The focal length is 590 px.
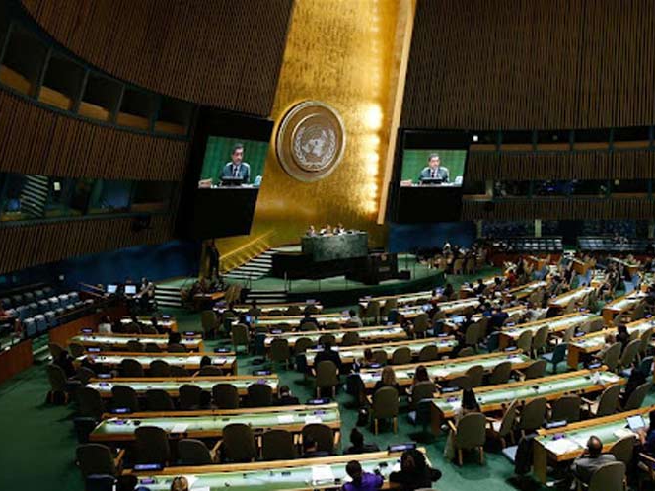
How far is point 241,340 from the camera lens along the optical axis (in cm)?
1367

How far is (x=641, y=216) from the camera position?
26.7 metres

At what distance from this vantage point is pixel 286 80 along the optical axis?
22.7m

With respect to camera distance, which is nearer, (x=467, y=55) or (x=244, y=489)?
(x=244, y=489)

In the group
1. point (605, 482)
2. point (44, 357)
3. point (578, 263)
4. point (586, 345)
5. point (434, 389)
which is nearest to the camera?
point (605, 482)

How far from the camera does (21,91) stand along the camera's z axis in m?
12.4

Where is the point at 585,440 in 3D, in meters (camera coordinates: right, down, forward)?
(3.11, 2.35, 7.03)

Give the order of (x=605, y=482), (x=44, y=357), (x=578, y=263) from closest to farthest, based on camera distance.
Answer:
(x=605, y=482)
(x=44, y=357)
(x=578, y=263)

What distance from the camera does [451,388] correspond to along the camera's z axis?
30.1ft

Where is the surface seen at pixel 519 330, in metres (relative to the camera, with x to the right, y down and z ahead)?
(4.21, 1.87, 12.82)

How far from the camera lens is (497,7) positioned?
24.9 metres

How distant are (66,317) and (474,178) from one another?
19.0m

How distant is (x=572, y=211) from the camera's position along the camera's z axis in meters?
27.6

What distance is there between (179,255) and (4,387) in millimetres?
11089

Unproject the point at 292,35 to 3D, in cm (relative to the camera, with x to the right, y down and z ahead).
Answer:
(-131, -785, 2212)

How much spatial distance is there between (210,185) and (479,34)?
45.5 ft

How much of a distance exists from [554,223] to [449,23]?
38.8 feet

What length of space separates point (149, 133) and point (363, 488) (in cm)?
1418

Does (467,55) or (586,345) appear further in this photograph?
(467,55)

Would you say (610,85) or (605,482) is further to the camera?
(610,85)

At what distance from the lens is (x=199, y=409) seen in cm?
839

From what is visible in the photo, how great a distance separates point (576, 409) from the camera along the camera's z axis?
26.5 ft

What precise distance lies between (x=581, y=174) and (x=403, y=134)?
8.69 meters
